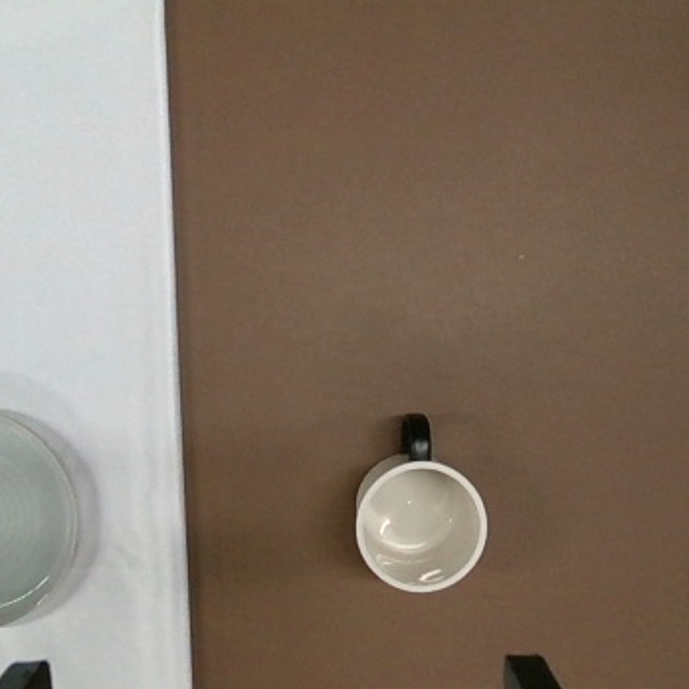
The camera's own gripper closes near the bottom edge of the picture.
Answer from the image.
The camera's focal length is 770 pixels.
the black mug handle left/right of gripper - right
